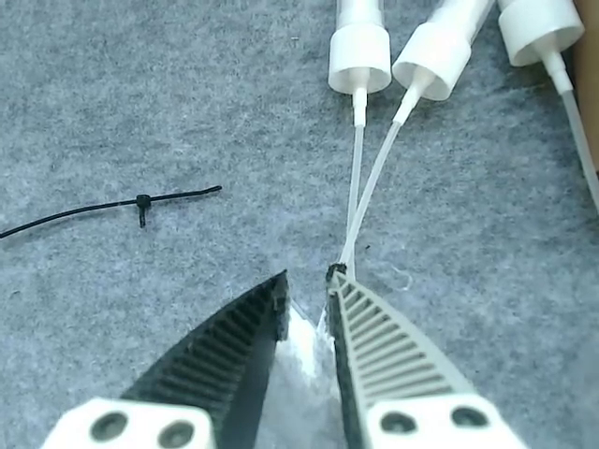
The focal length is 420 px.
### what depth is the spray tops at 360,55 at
Roughly 14.7 centimetres.

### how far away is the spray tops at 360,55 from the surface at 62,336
Roughly 16.8 centimetres.

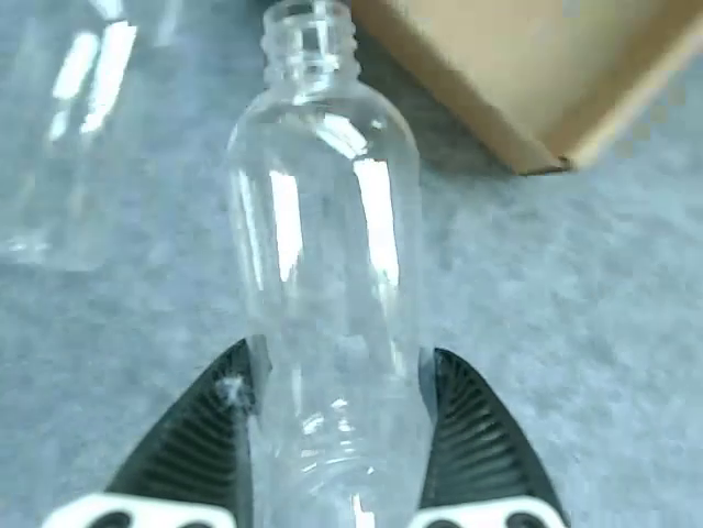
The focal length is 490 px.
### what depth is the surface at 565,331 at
Roughly 21.4 centimetres.

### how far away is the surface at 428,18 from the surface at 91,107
Roughly 13.3 centimetres.

